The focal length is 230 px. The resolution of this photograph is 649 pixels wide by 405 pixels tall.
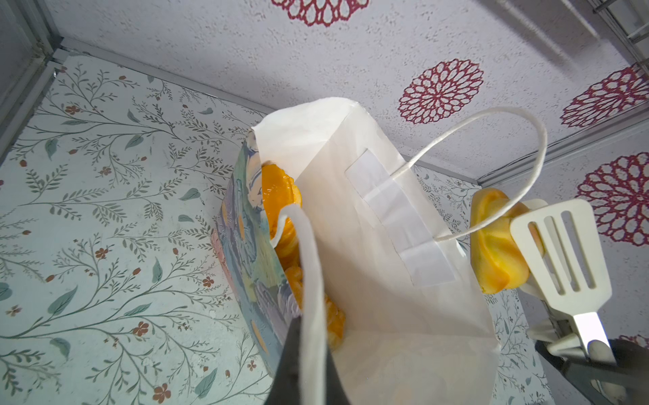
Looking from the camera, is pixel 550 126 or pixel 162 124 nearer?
pixel 162 124

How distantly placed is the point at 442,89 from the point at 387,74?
143 mm

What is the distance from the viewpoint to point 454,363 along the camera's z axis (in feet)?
0.580

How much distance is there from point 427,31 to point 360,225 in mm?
380

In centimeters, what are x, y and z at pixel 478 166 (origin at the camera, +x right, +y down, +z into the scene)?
(59.1, -11.0, 78.0)

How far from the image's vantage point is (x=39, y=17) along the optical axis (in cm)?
35.6

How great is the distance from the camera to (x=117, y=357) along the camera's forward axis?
0.885ft

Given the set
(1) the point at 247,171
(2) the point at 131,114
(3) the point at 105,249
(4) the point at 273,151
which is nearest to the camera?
(1) the point at 247,171

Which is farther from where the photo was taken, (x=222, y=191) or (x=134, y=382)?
(x=222, y=191)

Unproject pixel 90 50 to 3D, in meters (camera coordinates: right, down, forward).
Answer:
(-0.372, -0.242, 0.388)

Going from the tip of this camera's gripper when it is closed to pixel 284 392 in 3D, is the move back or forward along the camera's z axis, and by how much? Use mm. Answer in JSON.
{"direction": "back", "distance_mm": 34}

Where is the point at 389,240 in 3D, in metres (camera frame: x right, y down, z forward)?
(0.084, 0.038, 0.230)

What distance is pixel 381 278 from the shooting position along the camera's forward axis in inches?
9.90

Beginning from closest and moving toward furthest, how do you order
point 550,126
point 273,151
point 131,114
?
point 273,151 < point 131,114 < point 550,126

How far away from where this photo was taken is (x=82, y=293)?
0.276 meters

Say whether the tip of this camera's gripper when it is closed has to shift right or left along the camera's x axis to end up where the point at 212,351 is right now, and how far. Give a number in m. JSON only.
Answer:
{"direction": "left", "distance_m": 0.128}

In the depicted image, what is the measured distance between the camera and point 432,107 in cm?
56.1

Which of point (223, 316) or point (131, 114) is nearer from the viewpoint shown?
point (223, 316)

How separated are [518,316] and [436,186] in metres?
0.394

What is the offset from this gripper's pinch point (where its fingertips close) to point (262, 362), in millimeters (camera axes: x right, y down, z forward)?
(-64, 169, 233)

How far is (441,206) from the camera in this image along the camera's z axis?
0.654 metres

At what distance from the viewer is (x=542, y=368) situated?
58.8 cm

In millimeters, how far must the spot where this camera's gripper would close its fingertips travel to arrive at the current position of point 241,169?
126

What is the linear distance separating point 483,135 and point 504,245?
1.997ft

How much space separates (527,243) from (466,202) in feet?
2.088

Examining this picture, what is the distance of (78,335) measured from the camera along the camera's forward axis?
263 millimetres

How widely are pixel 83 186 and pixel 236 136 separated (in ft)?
0.784
